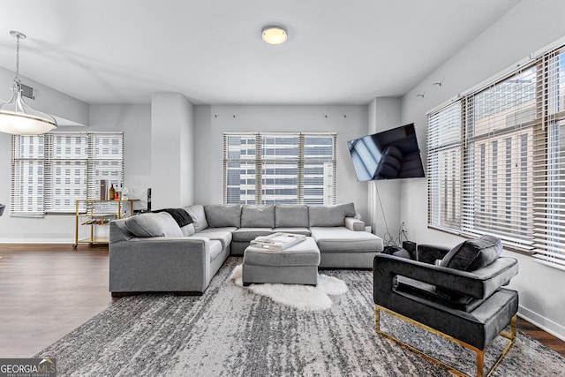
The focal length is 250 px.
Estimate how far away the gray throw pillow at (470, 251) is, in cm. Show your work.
Opposite edges: (438, 264), (502, 247)
Real span ~ 41.2 cm
Apparent span = sqrt((502 - 438)**2 + (264 - 247)**2) = 66 px
Depth = focal length * real span / apparent span = 250 * 41.2 / 66 = 156.1 cm
